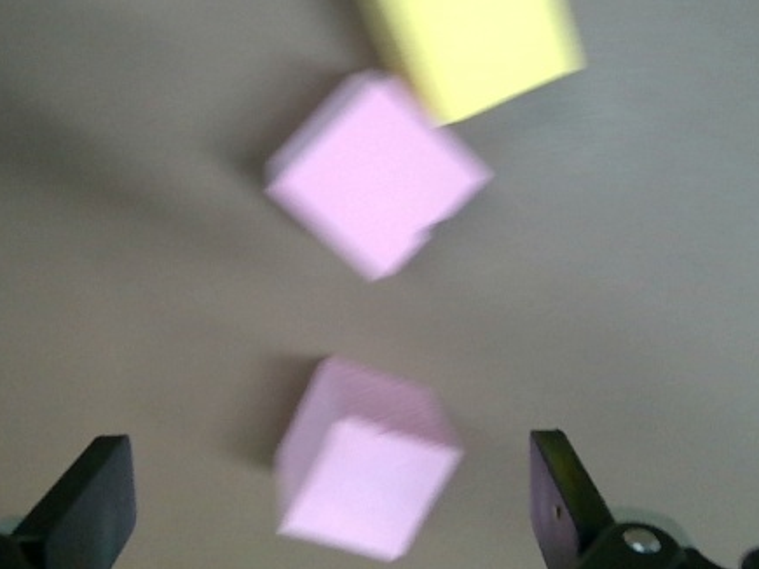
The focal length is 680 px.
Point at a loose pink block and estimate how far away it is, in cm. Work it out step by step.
Position in the image: (365, 472)
Edges: (330, 545), (401, 380)
Size in pixels = sqrt((401 - 330)^2 + (545 - 380)^2) = 180 px
Physical size: about 8.5 cm
Depth = focal length * physical size / size in pixels = 680 * 8.5 / 180 = 32.1 cm
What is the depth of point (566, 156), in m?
0.342
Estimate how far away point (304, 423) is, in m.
0.337
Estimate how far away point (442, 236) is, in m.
0.342
